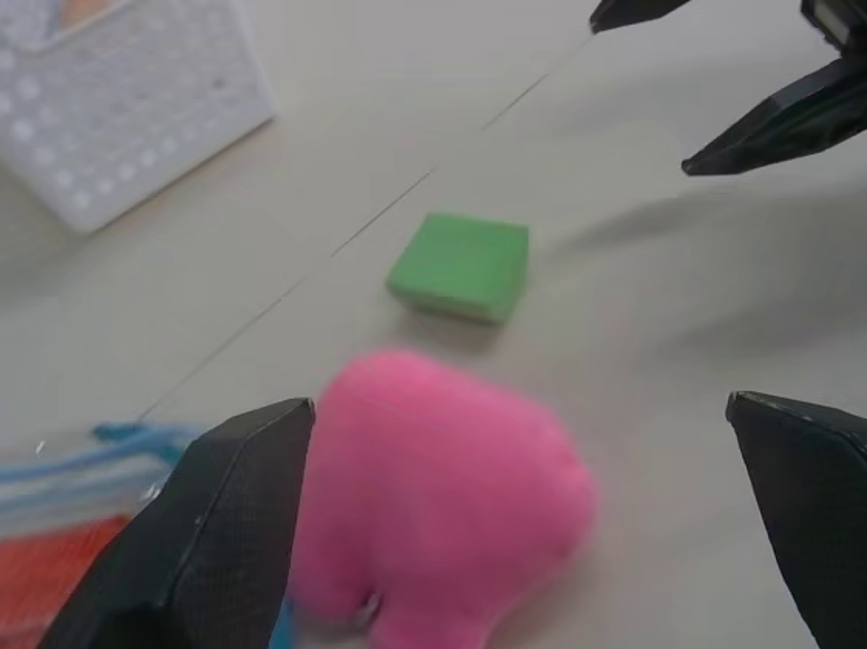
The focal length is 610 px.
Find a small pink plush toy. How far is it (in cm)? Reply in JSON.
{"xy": [448, 501], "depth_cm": 18.3}
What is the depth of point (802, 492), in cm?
8.1
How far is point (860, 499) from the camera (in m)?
0.07
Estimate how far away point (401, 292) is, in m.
0.28
